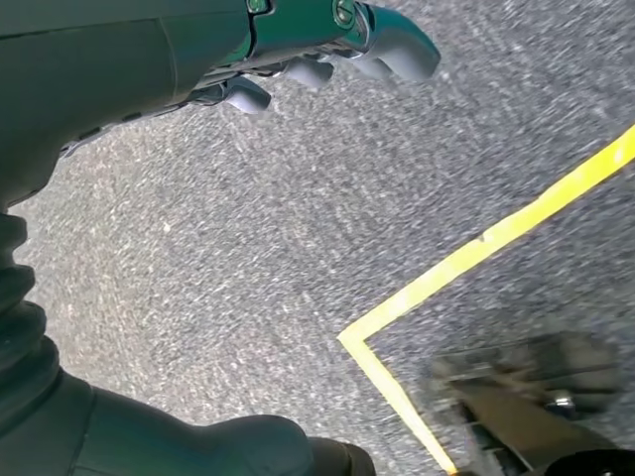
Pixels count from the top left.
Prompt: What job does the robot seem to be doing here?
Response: Unclear; no task is evident

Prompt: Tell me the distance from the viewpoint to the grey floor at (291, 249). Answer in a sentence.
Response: That's 498 mm.

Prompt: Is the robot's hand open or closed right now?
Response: The hand looks open, with nothing visible in its grasp.

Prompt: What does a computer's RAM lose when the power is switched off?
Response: Its stored data

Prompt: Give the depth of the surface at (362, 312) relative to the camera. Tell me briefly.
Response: Depth: 454 mm.

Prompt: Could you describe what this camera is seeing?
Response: The view looks down on a speckled grey floor marked with a yellow line that bends at a sharp corner. Dark green robotic parts with grey fingertips fill the left and top edges. A blurry dark object sits at the lower right.

